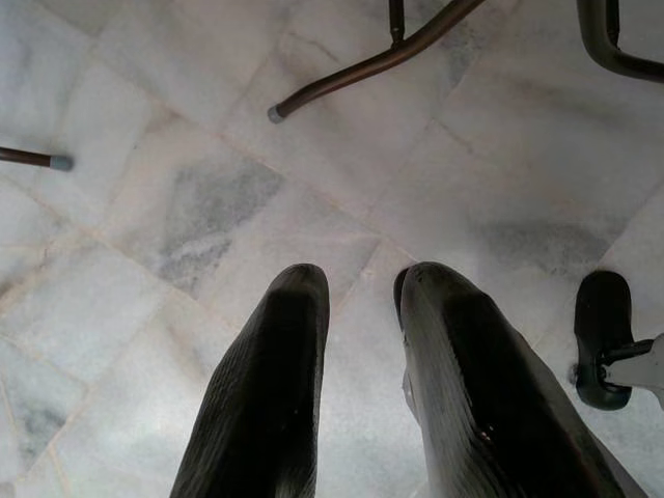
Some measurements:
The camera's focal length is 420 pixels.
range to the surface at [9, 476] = 0.731 meters.
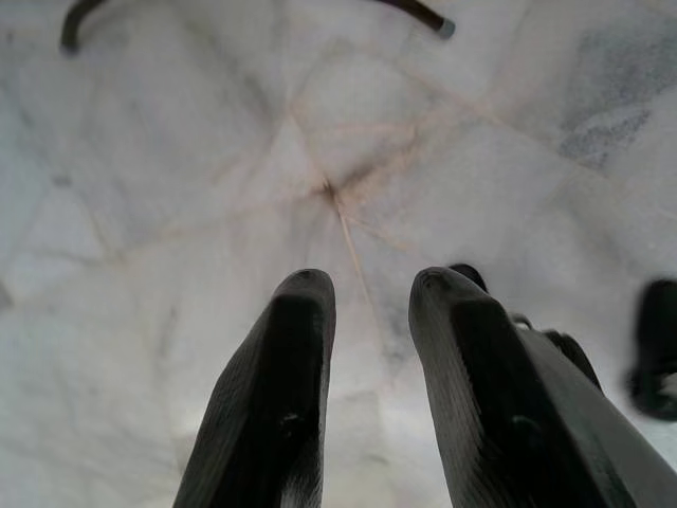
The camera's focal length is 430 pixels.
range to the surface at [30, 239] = 0.789 meters.
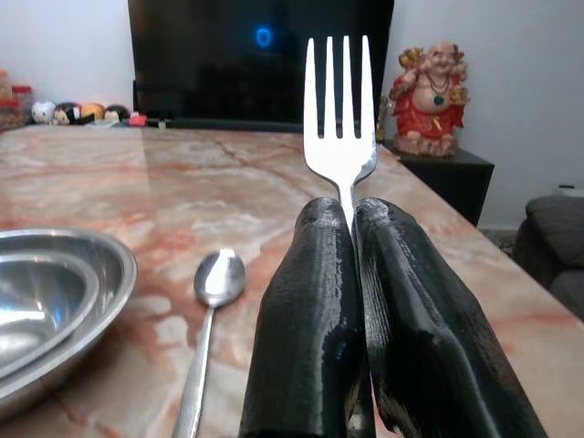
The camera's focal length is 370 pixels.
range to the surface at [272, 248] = 0.368 meters.
